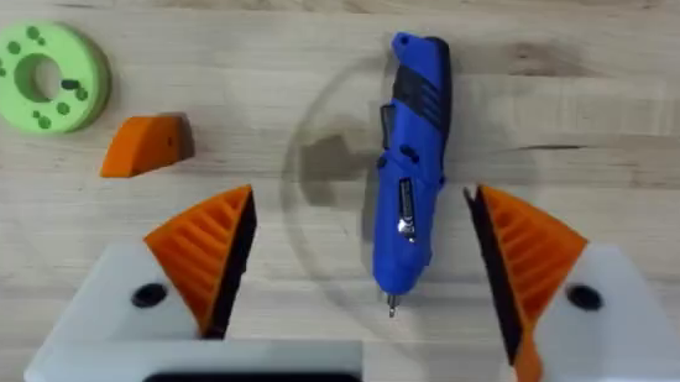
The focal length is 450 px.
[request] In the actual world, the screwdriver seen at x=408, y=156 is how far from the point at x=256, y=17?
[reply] About 16.7 cm.
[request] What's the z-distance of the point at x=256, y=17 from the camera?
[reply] About 36.3 cm.
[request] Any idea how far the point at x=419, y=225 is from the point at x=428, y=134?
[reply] About 7.0 cm.
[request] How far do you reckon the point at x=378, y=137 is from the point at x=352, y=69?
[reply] About 6.0 cm.
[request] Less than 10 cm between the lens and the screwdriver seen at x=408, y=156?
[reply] No.
